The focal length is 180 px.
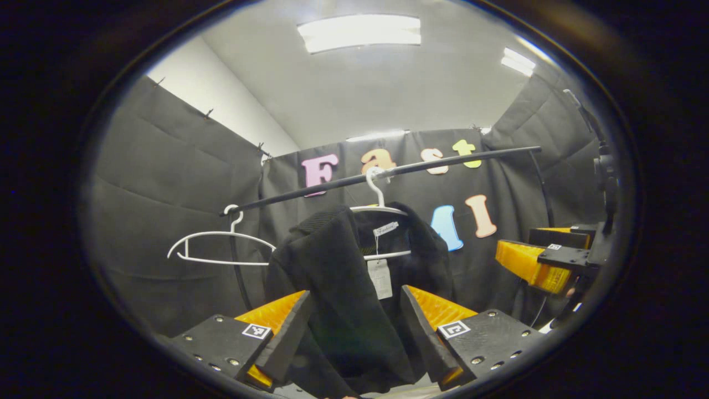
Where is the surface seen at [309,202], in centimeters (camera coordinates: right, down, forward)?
(-29.3, 0.5, 114.4)

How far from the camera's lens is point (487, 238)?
0.739 m

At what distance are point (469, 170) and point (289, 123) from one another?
2.556 metres

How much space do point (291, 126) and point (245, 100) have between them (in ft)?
3.233

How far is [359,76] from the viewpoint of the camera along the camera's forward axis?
158.8 centimetres

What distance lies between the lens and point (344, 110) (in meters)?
2.190

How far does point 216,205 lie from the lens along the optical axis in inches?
32.29

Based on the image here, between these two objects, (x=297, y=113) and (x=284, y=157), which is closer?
(x=284, y=157)

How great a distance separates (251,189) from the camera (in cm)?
117.3

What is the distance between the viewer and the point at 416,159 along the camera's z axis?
3.460 ft

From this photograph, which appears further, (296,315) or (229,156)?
(229,156)

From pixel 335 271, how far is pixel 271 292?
4.17 inches

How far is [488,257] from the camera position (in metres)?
0.703

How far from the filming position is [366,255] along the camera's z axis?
14.43 inches

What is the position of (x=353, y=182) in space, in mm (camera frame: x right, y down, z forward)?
(0, -51, 409)

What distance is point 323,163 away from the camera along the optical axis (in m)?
1.257

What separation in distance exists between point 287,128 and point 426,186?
2.485 meters

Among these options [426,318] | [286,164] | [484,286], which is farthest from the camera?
[286,164]

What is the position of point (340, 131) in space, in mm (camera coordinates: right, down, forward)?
(-213, -1281, 2615)

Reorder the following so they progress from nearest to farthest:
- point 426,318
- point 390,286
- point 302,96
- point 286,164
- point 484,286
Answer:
point 426,318, point 390,286, point 484,286, point 286,164, point 302,96

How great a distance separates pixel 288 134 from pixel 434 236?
298.7 cm

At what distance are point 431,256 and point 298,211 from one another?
0.959m

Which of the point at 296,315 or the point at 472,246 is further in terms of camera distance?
the point at 472,246
